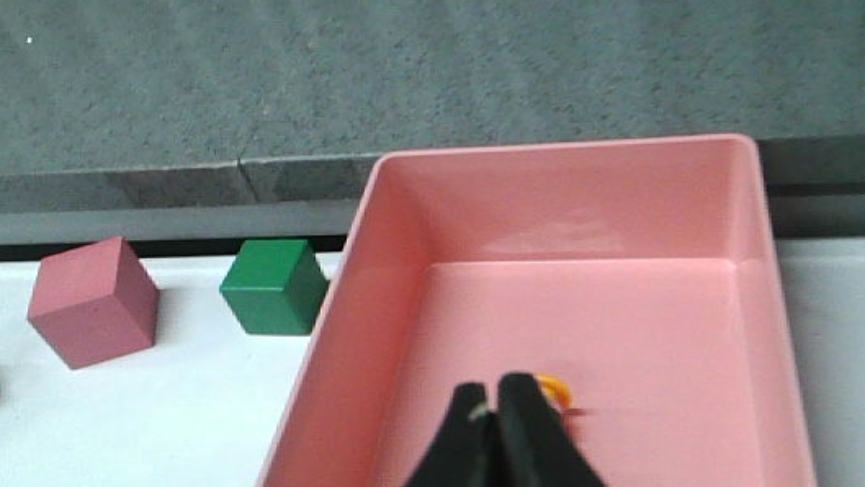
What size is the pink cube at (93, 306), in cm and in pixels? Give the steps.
Real size ≈ 8.0 cm
Edges: (77, 249), (108, 358)
Size in pixels = √((108 - 77)² + (358 - 249)²) = 113 px
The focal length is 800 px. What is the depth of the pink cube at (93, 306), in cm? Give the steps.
Depth = focal length · real size / size in pixels = 800 · 8.0 / 113 = 56.6 cm
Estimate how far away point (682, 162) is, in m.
0.49
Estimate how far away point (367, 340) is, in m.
0.47
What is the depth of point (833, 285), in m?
0.52
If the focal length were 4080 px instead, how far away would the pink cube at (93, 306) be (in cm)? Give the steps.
Depth = focal length · real size / size in pixels = 4080 · 8.0 / 113 = 288.8 cm
